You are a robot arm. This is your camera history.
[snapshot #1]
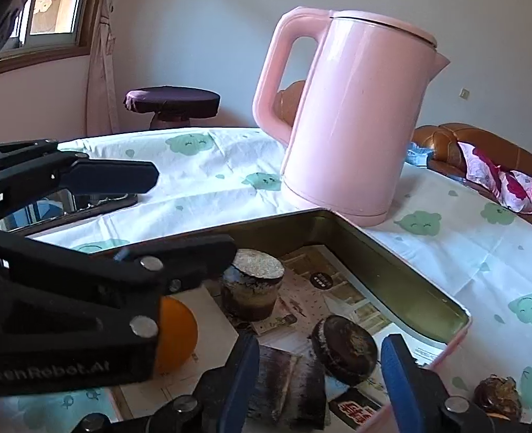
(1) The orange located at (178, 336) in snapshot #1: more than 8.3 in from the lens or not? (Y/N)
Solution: N
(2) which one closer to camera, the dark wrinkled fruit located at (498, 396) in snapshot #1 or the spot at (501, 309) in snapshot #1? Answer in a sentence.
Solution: The dark wrinkled fruit located at (498, 396) in snapshot #1 sits closer.
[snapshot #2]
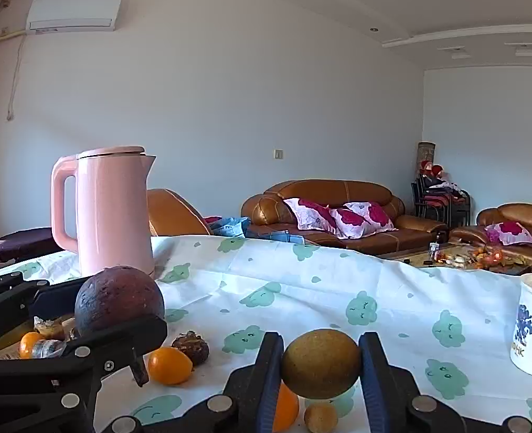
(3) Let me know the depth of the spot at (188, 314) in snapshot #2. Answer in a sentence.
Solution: The spot at (188, 314) in snapshot #2 sits about 15.7 in away.
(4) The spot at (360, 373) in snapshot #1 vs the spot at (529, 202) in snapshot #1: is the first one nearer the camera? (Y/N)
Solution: Y
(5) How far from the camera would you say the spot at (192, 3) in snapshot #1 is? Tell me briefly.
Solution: Roughly 75.9 in from the viewpoint.
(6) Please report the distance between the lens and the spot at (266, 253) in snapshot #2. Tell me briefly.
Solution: 20.7 in.
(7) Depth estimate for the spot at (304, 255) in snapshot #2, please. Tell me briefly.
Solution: 19.7 in from the camera.
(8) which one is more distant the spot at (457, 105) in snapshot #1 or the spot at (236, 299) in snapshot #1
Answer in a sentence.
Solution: I'd go with the spot at (457, 105) in snapshot #1.
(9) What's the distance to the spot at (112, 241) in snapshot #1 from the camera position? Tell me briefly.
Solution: Roughly 9.7 in.
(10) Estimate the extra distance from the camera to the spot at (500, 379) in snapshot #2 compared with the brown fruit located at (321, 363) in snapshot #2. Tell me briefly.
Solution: Approximately 5.1 in.
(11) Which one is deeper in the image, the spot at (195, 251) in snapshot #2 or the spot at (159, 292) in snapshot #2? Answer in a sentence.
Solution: I think the spot at (195, 251) in snapshot #2.
